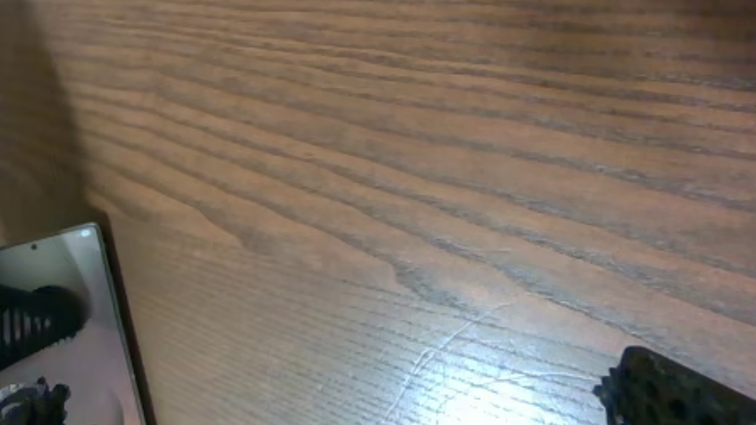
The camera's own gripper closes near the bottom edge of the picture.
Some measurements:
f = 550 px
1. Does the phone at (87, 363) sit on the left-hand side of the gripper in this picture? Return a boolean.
True
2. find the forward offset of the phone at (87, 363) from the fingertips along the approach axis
7.0 in
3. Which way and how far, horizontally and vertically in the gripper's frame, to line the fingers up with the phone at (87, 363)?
5.2 in left, 5.4 in down
